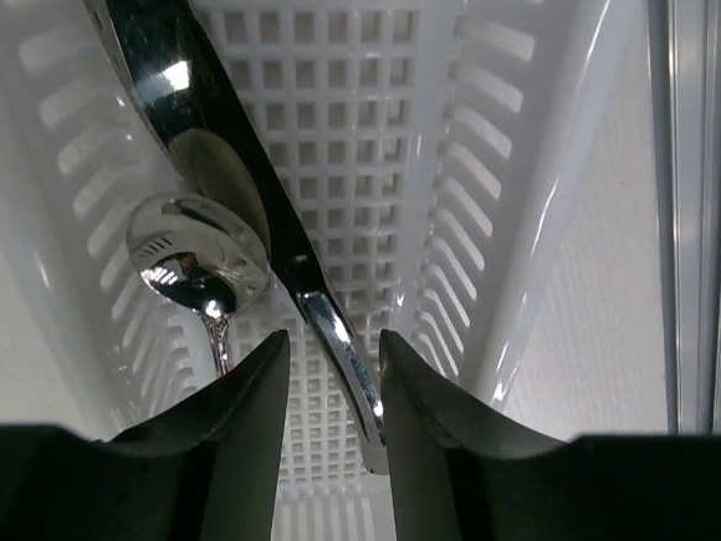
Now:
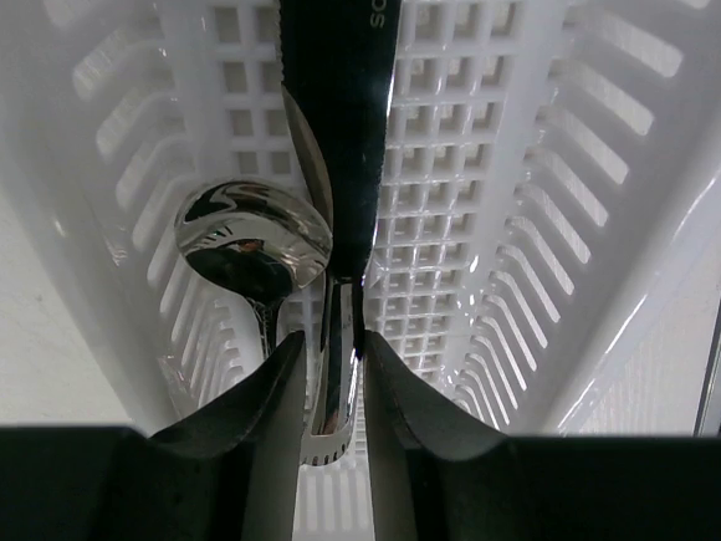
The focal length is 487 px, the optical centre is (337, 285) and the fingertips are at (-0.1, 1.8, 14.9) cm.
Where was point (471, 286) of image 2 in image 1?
[405, 278]
